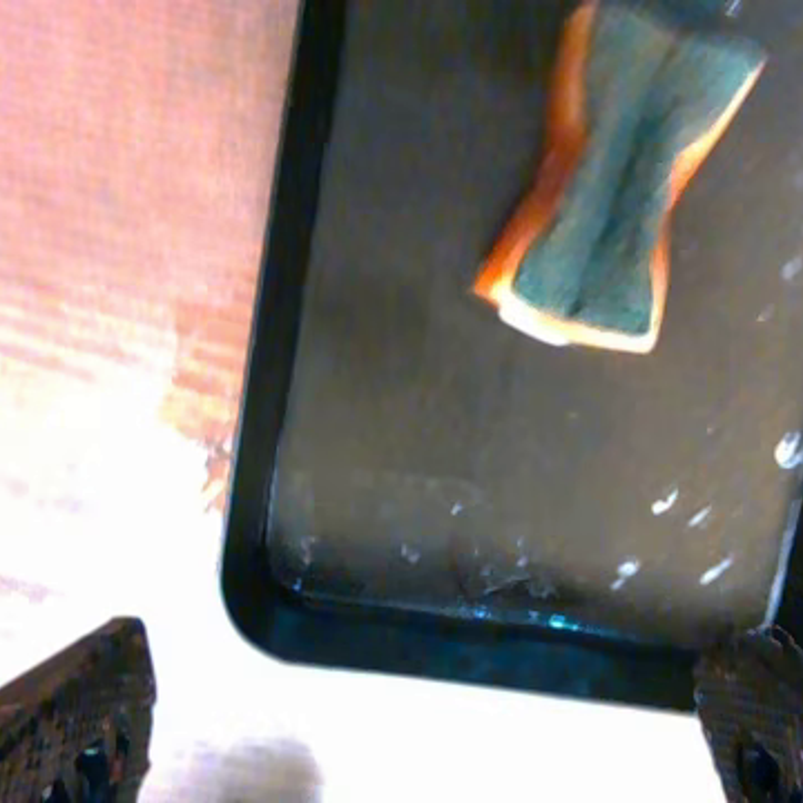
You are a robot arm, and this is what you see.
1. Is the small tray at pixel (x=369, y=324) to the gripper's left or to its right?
Left
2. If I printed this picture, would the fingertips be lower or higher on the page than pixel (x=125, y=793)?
Higher
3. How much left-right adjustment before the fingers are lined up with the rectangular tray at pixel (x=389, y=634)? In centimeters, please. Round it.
1 cm left
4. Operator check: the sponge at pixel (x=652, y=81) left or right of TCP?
Right
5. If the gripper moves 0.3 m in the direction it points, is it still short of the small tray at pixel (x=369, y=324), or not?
No
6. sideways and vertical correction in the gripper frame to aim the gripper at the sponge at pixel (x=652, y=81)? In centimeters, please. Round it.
6 cm right, 6 cm up
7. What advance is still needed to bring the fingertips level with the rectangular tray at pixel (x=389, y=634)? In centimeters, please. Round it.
10 cm
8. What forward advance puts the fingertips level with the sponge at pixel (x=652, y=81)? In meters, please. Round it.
0.14 m
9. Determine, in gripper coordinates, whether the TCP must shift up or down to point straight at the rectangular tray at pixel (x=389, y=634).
Down
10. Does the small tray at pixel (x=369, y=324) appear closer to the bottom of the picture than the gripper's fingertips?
No
